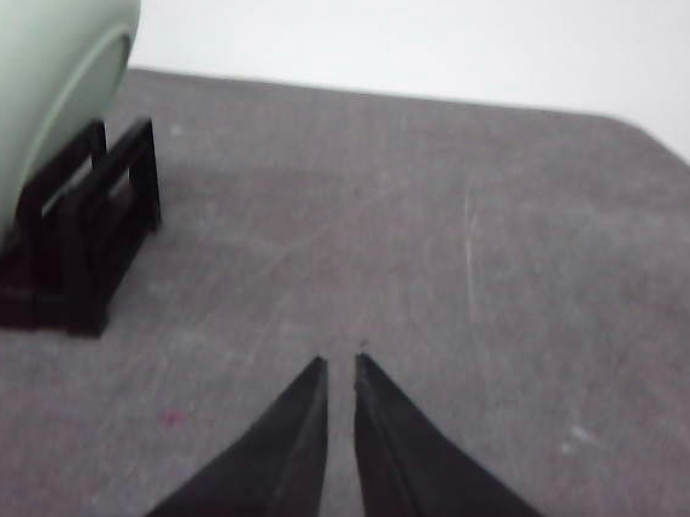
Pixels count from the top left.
Can you tell how far pixel (116,359) is from the camera? Answer: Roughly 27.5 centimetres.
Please report the distance between the lens and pixel (158,228). Answer: It's 37.7 centimetres away.
Pixel (654,281) — depth? Answer: That's 39.2 centimetres.
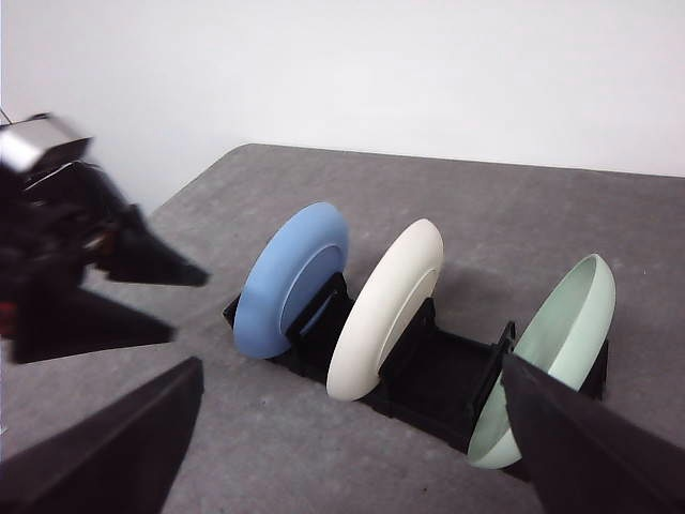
Can you tell how far pixel (109,137) is from the camera? Answer: Roughly 151.1 centimetres.
Please report the distance between the lens and pixel (238,259). Answer: It's 80.3 centimetres away.
Pixel (231,139) — depth? Answer: That's 116.9 centimetres.
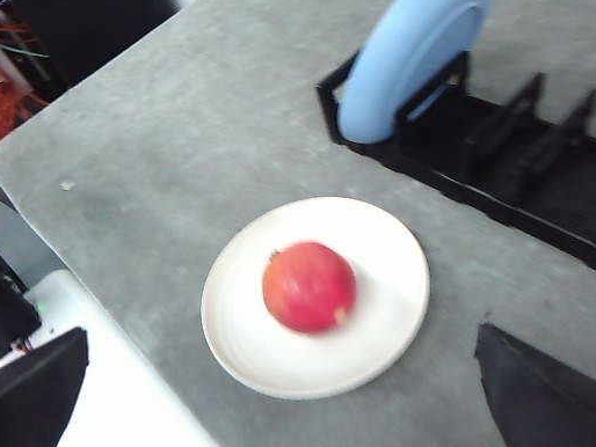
Can you tell how far pixel (48,291) is from the camera? Answer: Roughly 57.8 centimetres.
Please report the distance between the lens and pixel (325,156). Answer: It's 59.2 centimetres away.
Pixel (171,266) — depth? Answer: That's 55.0 centimetres.
